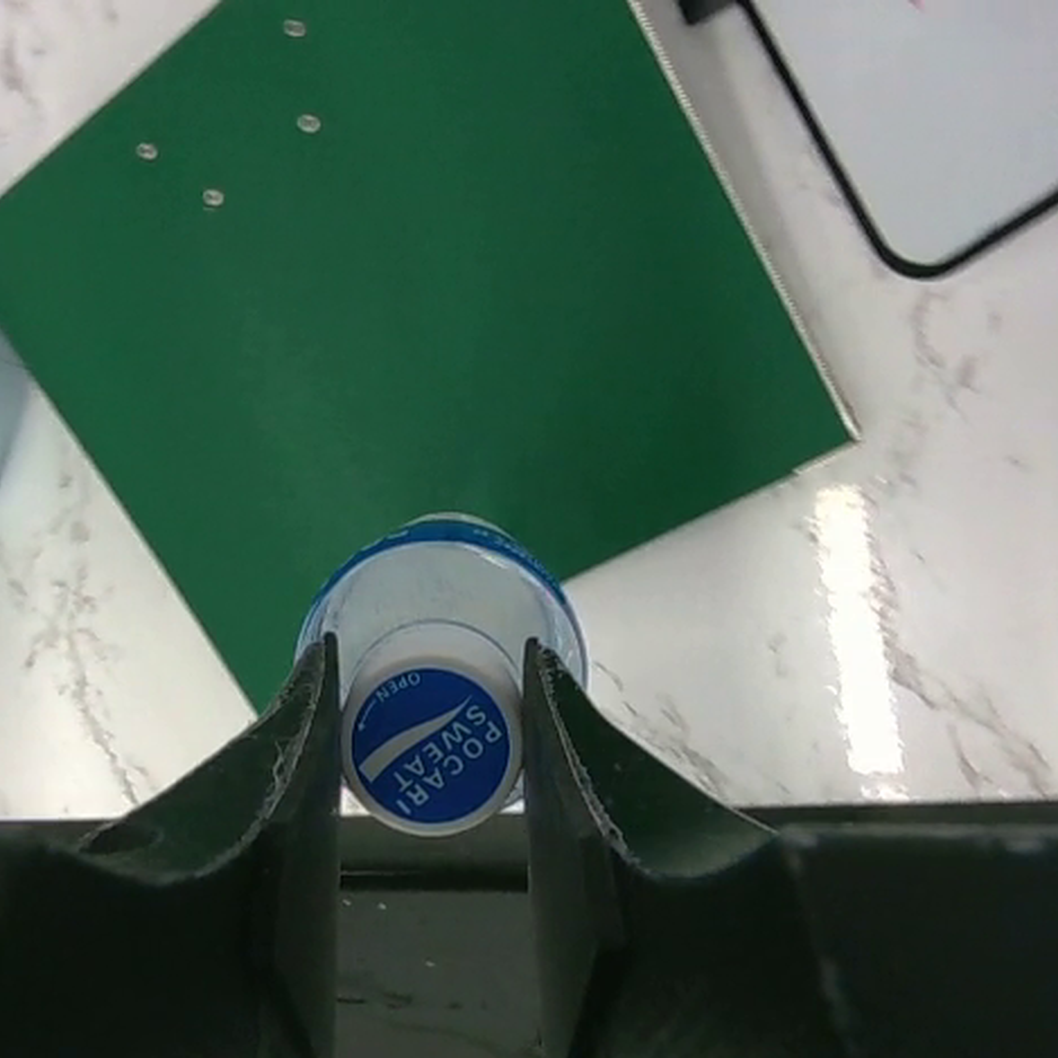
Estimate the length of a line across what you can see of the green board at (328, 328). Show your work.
True span: about 30.7 cm
Endpoints: (90, 452), (695, 140)
Span in pixels = sqrt((695 - 90)^2 + (452 - 140)^2) = 681 px
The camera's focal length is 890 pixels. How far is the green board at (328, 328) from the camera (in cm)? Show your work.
Depth = focal length * true span / span in pixels = 890 * 30.7 / 681 = 40.1 cm
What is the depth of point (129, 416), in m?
0.42
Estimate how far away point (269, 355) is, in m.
0.40
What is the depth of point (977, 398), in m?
0.34
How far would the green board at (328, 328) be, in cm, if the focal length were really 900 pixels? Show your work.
Depth = focal length * true span / span in pixels = 900 * 30.7 / 681 = 40.6 cm
